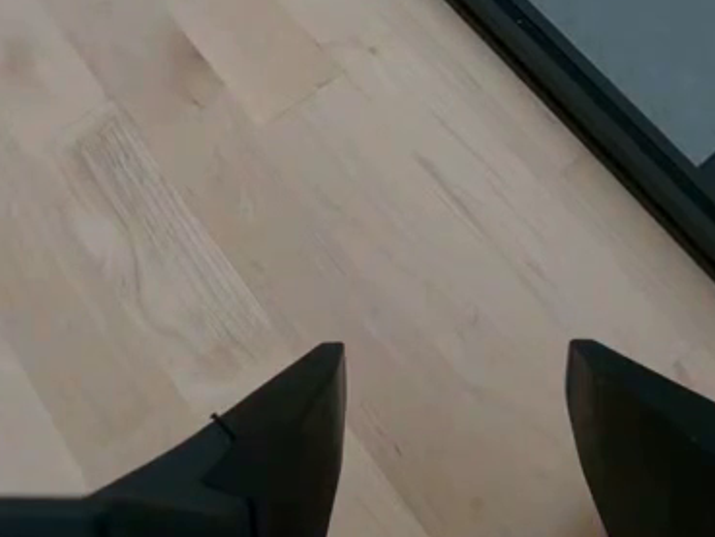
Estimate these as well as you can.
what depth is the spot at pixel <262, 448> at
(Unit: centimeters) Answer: About 6.8 cm from the camera.
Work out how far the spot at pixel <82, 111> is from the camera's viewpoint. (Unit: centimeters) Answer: It's about 30.3 cm away.
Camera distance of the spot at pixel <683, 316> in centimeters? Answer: The depth is 25.4 cm.
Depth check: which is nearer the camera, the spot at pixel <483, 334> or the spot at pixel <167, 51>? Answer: The closer one is the spot at pixel <483, 334>.
